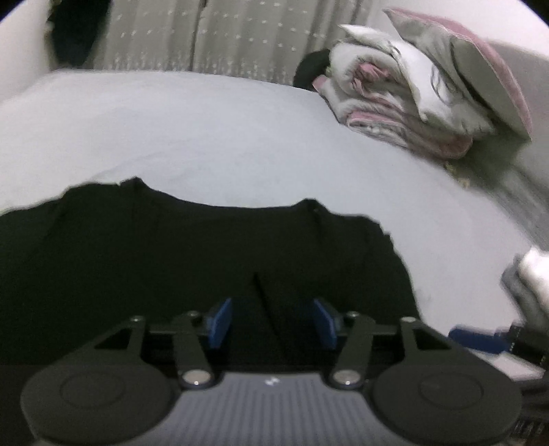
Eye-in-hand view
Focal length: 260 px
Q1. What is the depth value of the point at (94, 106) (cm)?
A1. The depth is 42.5 cm.

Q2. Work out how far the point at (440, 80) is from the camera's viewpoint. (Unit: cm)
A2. 50.2 cm or so.

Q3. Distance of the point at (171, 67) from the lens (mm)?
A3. Around 1626 mm.

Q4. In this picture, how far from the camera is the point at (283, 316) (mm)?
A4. Maybe 161 mm.

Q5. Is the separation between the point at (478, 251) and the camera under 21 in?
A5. yes

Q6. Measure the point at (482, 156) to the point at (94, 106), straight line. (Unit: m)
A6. That's roughly 1.132 m.

